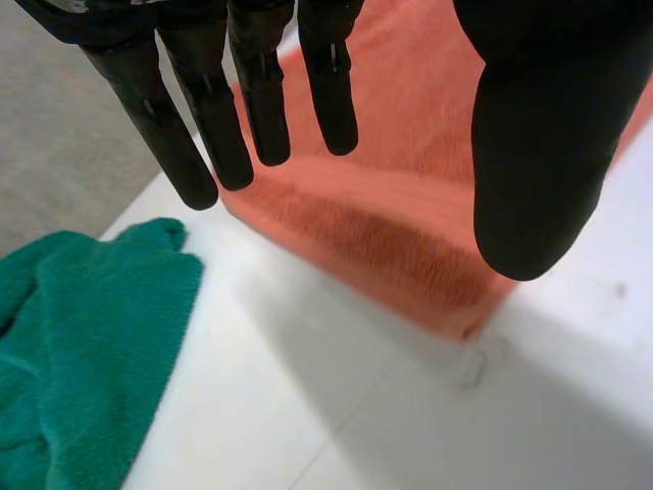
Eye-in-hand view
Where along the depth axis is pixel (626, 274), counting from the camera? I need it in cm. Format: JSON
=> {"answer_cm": 13.7}
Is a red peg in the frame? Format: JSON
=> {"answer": false}
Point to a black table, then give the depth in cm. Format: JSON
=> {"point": null, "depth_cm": null}
